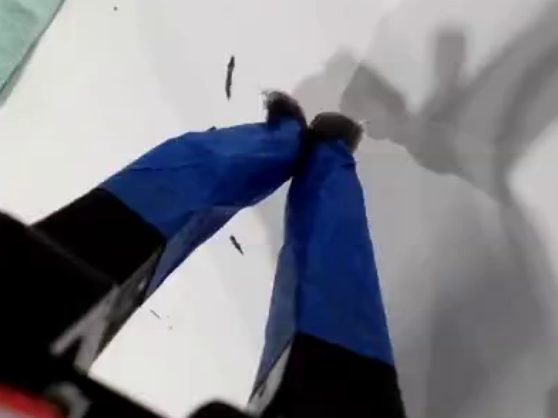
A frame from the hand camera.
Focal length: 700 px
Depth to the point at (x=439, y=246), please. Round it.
Depth: 7 in.
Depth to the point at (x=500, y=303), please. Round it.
Depth: 7 in.
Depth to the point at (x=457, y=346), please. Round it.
Depth: 7 in.
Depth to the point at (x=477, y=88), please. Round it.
Depth: 6 in.
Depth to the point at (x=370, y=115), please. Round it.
Depth: 7 in.
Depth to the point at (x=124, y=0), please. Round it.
Depth: 9 in.
